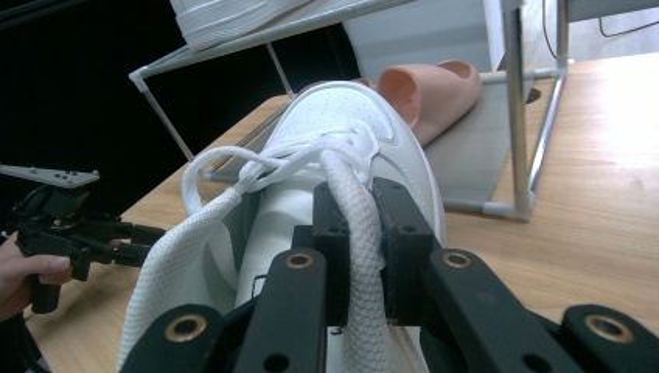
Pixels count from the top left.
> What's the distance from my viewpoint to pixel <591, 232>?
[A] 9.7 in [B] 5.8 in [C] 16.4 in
[A] 9.7 in
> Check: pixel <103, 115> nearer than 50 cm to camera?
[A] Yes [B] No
[B] No
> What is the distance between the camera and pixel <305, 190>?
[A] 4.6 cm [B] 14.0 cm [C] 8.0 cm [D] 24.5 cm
[B] 14.0 cm
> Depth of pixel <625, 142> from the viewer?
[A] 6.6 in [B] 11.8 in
[B] 11.8 in
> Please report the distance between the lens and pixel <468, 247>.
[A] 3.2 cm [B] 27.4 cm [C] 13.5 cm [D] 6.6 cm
[B] 27.4 cm
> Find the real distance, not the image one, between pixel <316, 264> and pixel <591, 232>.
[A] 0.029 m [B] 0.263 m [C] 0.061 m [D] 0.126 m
[B] 0.263 m
